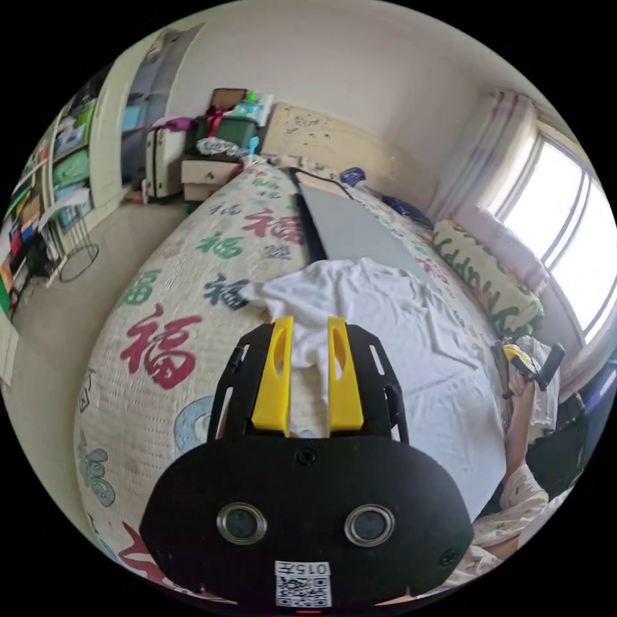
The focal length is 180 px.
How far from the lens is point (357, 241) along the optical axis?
544mm

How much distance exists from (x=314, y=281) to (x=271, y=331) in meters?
0.239

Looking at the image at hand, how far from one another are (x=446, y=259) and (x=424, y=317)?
936 millimetres

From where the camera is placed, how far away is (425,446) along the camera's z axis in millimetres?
194

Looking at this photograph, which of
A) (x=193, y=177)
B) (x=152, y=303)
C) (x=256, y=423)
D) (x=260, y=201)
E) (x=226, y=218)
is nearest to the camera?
(x=256, y=423)

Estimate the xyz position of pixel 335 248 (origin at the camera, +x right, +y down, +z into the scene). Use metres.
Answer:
(0.060, -0.173, 0.455)

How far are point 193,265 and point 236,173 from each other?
1.119 m

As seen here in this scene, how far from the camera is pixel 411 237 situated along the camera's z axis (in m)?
0.938

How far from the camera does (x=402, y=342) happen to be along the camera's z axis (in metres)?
0.315

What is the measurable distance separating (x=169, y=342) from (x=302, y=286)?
8.86 inches

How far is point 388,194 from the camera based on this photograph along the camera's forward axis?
1.570m

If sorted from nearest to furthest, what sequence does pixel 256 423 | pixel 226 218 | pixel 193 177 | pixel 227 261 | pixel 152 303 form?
pixel 256 423 → pixel 152 303 → pixel 227 261 → pixel 226 218 → pixel 193 177

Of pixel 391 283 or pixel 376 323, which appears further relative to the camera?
pixel 391 283

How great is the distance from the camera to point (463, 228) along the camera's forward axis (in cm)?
93.9

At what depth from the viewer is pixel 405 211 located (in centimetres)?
140.3

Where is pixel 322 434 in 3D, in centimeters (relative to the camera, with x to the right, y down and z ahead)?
(1.2, 14.0, 18.2)

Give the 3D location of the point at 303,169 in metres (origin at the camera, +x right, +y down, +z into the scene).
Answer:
(-0.065, -1.084, 1.105)

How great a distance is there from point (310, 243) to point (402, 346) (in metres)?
0.315

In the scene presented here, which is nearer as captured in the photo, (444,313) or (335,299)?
(335,299)

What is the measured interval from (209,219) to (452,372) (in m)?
0.699

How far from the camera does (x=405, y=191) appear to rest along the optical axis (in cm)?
155.6

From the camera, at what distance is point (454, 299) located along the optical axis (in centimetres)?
59.8

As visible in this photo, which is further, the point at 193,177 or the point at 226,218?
the point at 193,177
